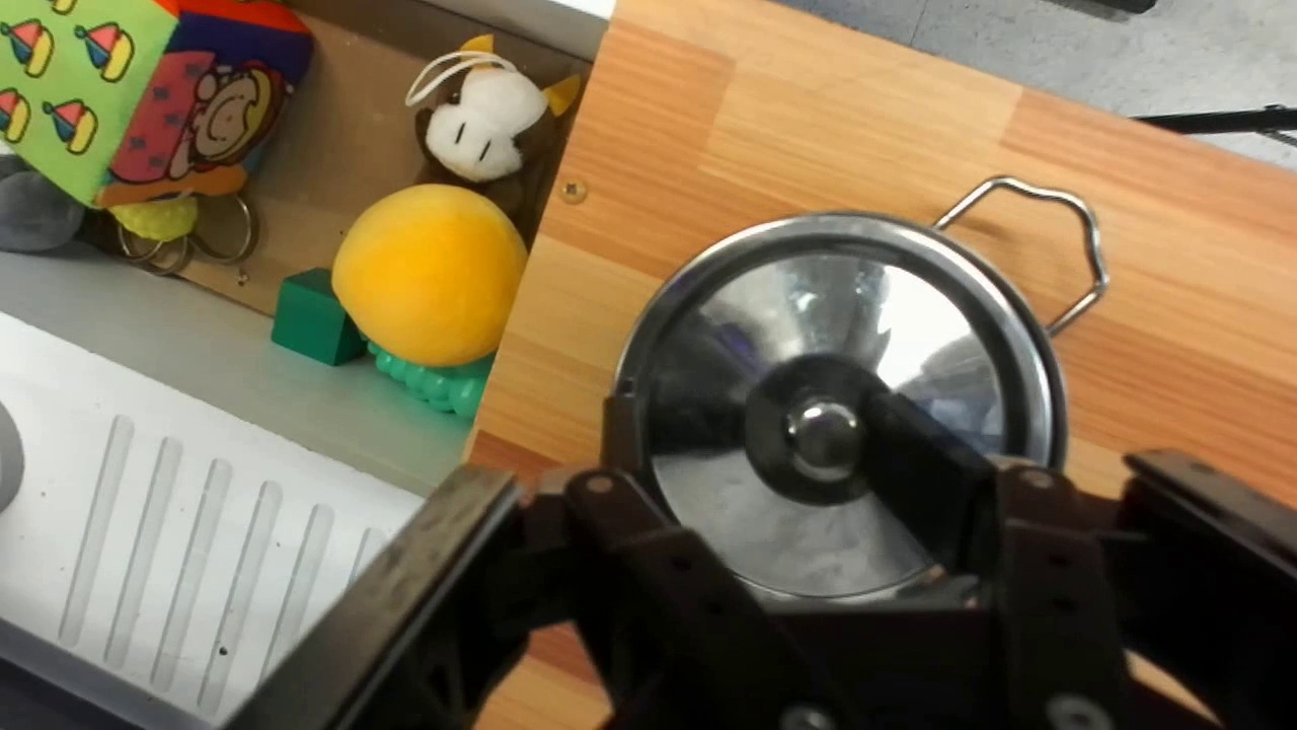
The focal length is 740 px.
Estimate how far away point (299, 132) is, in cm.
32.5
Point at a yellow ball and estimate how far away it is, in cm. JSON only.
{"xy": [430, 262], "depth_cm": 24.6}
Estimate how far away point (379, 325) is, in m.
0.251
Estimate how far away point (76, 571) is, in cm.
25.9
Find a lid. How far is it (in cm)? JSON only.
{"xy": [831, 295], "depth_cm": 16.6}
